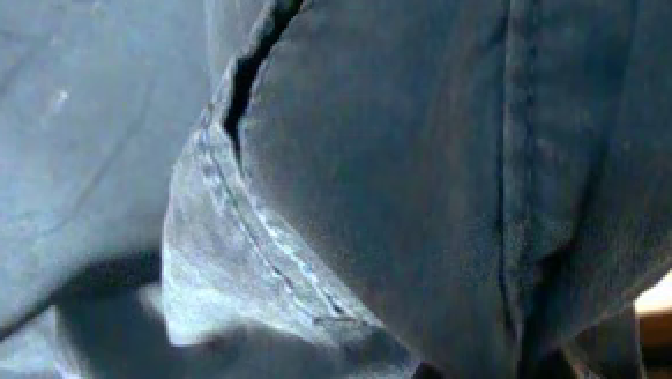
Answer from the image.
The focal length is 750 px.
What's the 3D distance pixel column 31, row 329 to pixel column 40, row 192 (centimeters)? No need to be exact. Leave out the unit.
Answer:
7
How far away from the viewer does pixel column 118, row 202 sit (centimeters)? No need to be exact. Leave out the unit.
Answer:
35
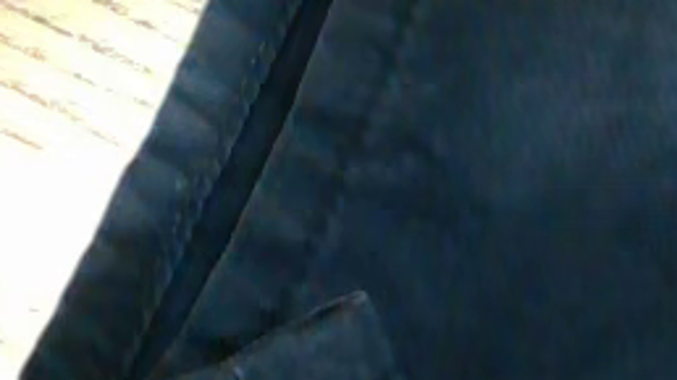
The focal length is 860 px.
What's the 3D distance pixel column 450, row 242 to pixel column 66, row 252 (centimeters)? No need to be exact. Leave out the unit.
Answer:
8
How far away from the viewer does pixel column 510, row 279 sit (centimeters)? No need to be exact. Leave out the unit.
Answer:
16
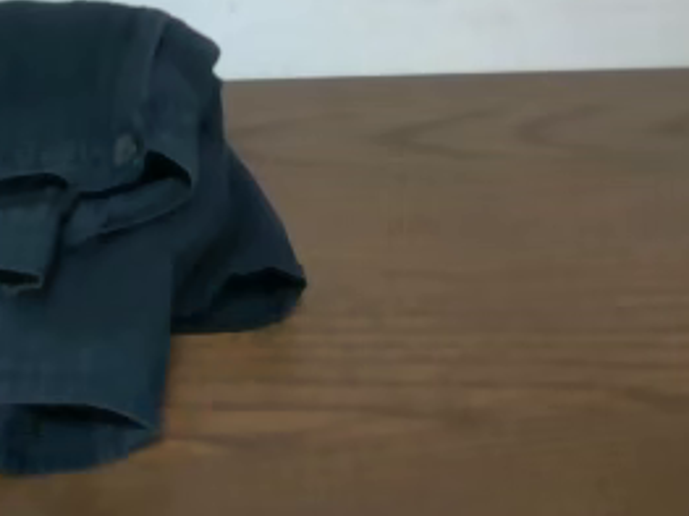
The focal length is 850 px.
What's the 3D distance pixel column 61, row 210 to pixel column 95, row 242 (centimeters)? No need to be exact. Leave out the unit.
Answer:
2
How far away from the viewer does pixel column 53, row 9 sit (centimeters)? No need to be exact. Leave out the unit.
Answer:
46
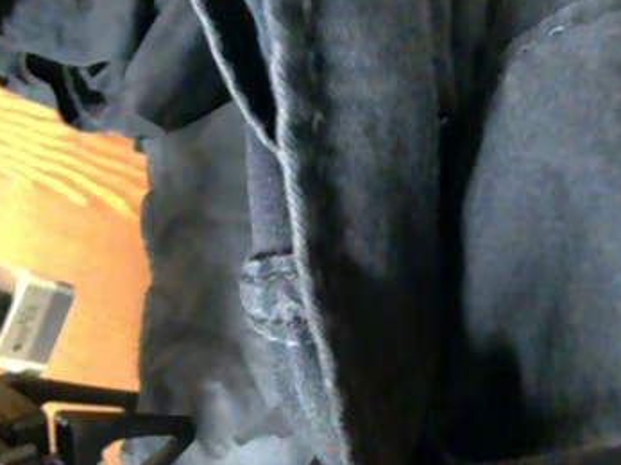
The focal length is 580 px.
What's the 3D distance pixel column 122, row 31 to pixel column 34, row 86 (centimeters)? No need to be exact. Leave out the unit.
Answer:
13
How far away from the viewer does pixel column 34, row 86 sit (centimeters)? No need to be exact. Leave out the unit.
Answer:
46
